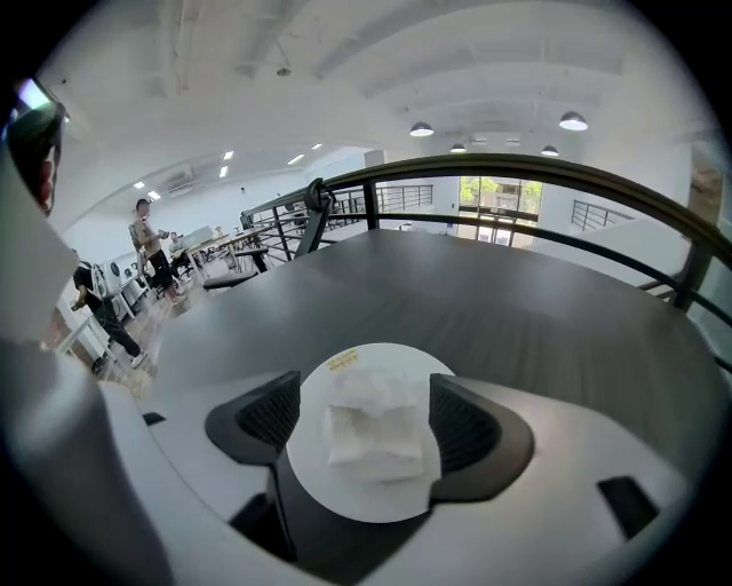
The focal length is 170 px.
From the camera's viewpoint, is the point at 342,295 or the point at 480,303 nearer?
the point at 480,303

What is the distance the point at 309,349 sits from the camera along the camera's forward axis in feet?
0.74

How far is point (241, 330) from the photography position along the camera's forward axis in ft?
0.90

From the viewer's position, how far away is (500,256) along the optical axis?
0.40 meters

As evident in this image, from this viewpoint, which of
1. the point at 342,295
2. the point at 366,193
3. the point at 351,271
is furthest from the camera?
the point at 366,193

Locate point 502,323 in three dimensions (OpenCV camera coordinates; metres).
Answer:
(0.199, 0.046, 0.214)

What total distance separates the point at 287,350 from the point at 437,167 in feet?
2.43

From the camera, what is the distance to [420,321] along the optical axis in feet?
0.81

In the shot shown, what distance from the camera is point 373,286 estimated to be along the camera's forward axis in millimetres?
348

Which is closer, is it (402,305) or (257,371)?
(257,371)

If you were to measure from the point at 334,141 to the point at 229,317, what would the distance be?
503.3 centimetres

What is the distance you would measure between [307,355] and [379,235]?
588mm

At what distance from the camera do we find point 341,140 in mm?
3595

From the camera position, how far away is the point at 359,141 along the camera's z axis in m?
3.91

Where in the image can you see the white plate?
[342,486]

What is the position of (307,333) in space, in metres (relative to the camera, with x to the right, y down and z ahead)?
(-0.090, 0.063, 0.252)

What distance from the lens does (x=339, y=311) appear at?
0.951 ft

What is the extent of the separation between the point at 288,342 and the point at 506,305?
1.153 ft
